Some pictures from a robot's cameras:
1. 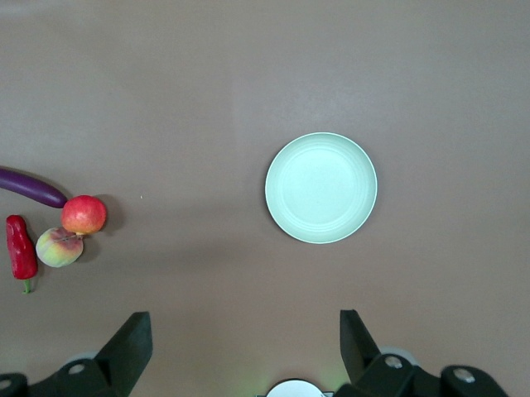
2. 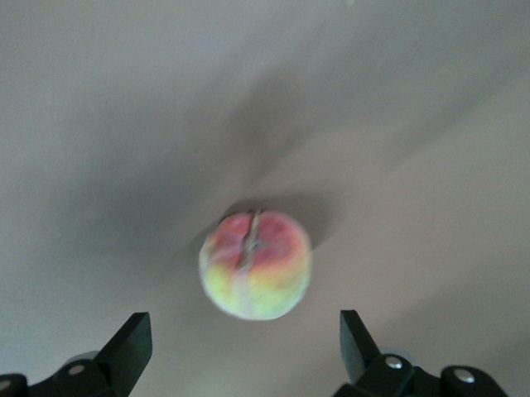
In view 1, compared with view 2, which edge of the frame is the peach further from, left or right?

Right

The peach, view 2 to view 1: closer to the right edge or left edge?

Left edge

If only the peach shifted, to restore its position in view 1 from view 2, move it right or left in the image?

Left

